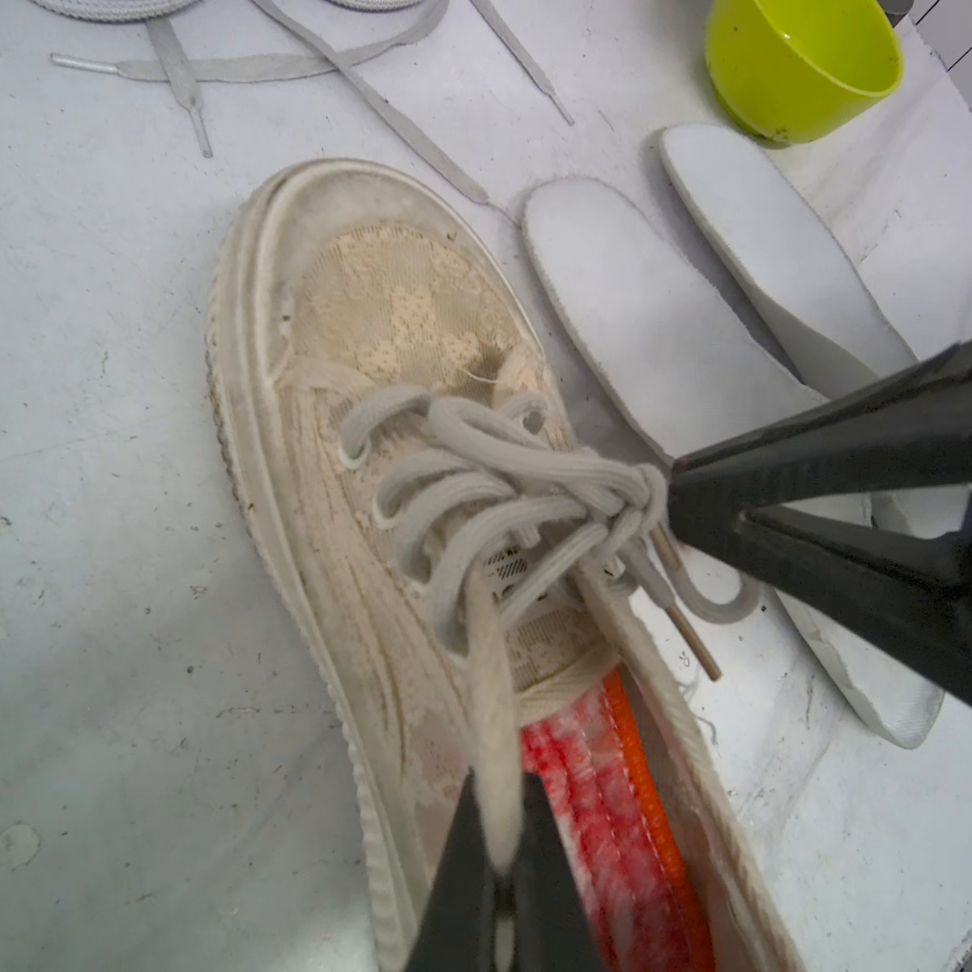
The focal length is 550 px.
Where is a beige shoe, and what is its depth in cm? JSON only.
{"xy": [341, 338], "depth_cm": 14.6}
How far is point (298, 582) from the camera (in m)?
0.120
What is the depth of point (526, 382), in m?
0.155
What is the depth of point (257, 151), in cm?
19.7
